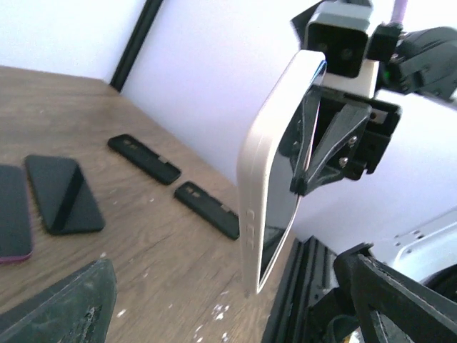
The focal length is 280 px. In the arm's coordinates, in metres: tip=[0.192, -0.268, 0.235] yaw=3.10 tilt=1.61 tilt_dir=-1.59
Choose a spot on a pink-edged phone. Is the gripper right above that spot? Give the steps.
Pink-edged phone: pixel (15, 217)
Where the gripper would land: below the image
Error right in the image: about -0.154 m
Error up in the image: about 0.189 m
Image right, in the arm's axes = (cos(yaw), sin(yaw)) = (cos(3.10), sin(3.10)) = (-0.999, 0.042)
Image up, in the arm's axes = (-sin(yaw), cos(yaw)) = (-0.042, -0.999)
Move = error right * image right + error up * image up = -0.154 * (-0.999, 0.042) + 0.189 * (-0.042, -0.999) = (0.146, -0.195) m
New position = tip + move = (0.192, -0.268) + (0.146, -0.195) = (0.338, -0.463) m
Length of the move = sqrt(0.146^2 + (-0.195)^2) = 0.244 m
Lined up (within 0.02 m)? 0.244 >= 0.02, so no
